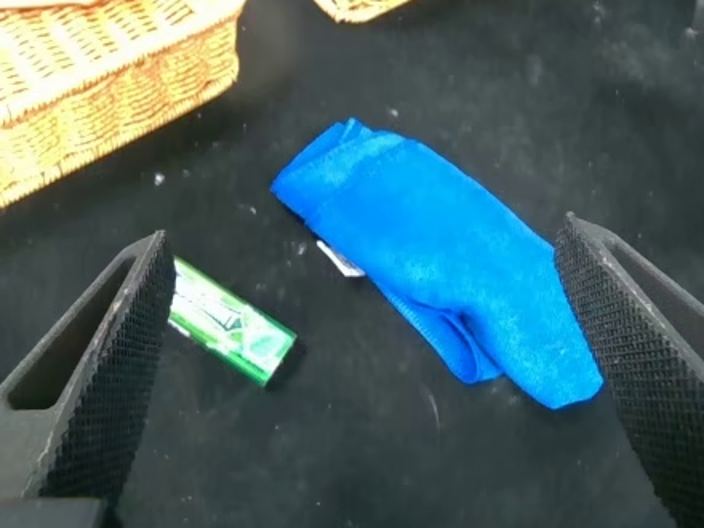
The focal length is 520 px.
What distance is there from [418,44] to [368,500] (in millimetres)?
304

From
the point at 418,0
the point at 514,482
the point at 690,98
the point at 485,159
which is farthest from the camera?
the point at 690,98

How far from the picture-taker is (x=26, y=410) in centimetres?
7.1

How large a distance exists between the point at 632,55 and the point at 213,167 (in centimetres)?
34.9

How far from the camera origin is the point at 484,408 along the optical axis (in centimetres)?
29.2

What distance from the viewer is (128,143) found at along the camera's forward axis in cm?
29.6

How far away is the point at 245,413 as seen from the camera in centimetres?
26.2

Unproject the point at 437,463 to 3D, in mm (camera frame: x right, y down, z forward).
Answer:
(45, 105, 275)

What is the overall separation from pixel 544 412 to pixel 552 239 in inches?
4.41

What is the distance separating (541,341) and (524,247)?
0.159 feet

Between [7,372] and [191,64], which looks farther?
[191,64]

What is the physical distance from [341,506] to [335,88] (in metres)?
0.25

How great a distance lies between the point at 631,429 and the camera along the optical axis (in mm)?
96

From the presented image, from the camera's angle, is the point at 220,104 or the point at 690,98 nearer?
the point at 220,104

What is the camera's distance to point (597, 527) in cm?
28.2

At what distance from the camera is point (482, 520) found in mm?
270

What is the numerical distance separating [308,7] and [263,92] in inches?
3.27

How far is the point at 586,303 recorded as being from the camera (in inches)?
4.29

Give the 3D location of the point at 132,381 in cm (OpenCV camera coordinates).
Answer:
(-4.0, 2.1, 9.2)

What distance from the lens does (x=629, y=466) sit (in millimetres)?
299

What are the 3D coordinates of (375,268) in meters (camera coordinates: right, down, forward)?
(0.012, 0.002, 0.274)

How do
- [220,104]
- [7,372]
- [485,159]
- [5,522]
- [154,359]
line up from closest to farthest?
[5,522] → [154,359] → [7,372] → [220,104] → [485,159]

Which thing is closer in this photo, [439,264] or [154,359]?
[154,359]
